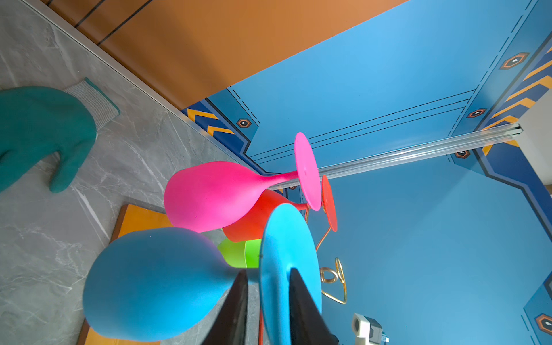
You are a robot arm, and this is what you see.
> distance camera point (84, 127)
30.5cm.
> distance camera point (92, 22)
35.1cm.
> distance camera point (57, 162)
28.1cm.
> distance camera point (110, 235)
32.2cm.
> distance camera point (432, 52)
43.1cm.
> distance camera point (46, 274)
25.1cm.
